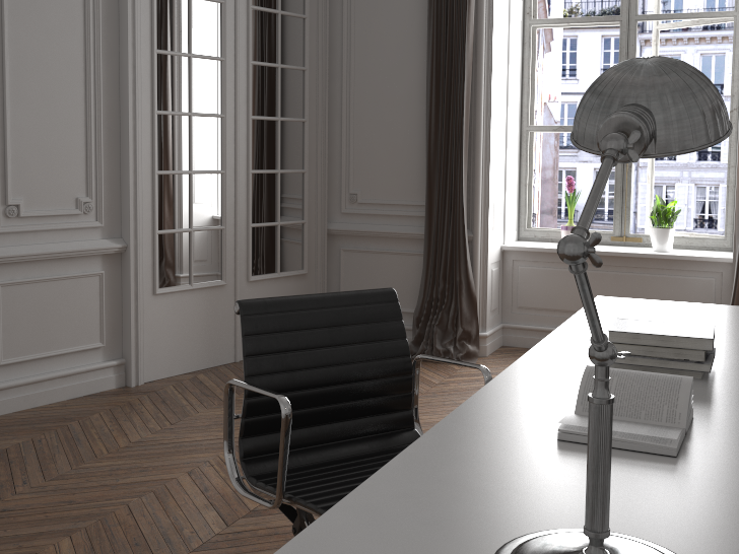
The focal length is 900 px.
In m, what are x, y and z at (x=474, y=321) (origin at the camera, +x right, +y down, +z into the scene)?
(0.67, 0.28, 5.69)

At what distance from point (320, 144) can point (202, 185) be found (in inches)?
39.9

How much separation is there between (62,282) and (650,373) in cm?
355

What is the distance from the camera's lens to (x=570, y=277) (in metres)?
5.89

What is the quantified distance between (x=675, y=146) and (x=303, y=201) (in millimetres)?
4834

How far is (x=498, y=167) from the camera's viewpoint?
5833mm

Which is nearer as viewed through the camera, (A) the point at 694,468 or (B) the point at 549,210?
(A) the point at 694,468

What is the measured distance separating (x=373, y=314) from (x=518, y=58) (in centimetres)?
406

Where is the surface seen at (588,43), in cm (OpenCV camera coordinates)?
(216, -231, 868)

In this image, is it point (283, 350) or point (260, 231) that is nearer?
point (283, 350)

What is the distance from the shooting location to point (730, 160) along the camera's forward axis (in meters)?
5.67

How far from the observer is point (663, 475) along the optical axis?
156cm

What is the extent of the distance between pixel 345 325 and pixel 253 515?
1176 millimetres

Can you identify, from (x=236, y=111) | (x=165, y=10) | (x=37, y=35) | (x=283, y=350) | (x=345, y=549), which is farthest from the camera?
(x=236, y=111)

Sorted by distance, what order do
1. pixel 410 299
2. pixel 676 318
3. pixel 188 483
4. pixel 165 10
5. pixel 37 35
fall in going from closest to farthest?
pixel 676 318 < pixel 188 483 < pixel 37 35 < pixel 165 10 < pixel 410 299

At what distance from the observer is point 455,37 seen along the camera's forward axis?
5.55 metres

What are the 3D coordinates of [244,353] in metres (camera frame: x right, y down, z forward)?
(-0.31, 0.19, 2.27)

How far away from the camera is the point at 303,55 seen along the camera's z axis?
5784 mm

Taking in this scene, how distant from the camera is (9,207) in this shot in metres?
4.43

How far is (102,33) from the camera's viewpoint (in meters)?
4.72

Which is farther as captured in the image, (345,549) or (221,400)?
(221,400)

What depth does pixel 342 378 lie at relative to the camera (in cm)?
239

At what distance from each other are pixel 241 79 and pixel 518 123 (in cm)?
197
